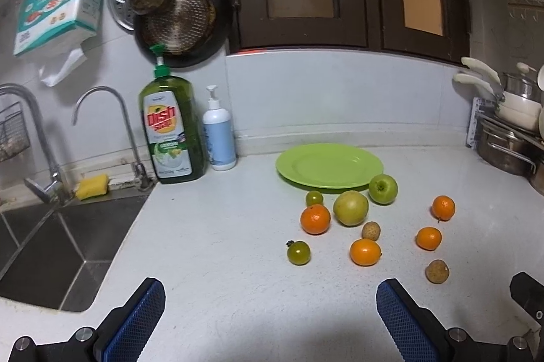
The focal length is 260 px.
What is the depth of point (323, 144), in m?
0.590
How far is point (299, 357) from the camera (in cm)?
20.4
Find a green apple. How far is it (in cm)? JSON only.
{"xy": [383, 189], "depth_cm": 38.0}
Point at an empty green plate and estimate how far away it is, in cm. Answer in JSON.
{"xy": [329, 164], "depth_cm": 52.9}
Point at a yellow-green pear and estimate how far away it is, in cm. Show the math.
Pixel: (350, 208)
Opposite edges: (350, 190), (350, 226)
Size in pixels = 226 - 190 = 36 px
Real size: about 5.0 cm
Distance from the camera = focal length * real size / size in pixels = 260 * 5.0 / 36 = 36.1 cm
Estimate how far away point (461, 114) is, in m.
0.591
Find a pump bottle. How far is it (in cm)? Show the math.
Pixel: (220, 136)
Opposite edges: (203, 130), (232, 125)
Size in pixels = sqrt((232 - 203)^2 + (130 - 125)^2) = 29 px
Real size: about 6.1 cm
Distance from the camera = focal length * real size / size in pixels = 260 * 6.1 / 29 = 54.7 cm
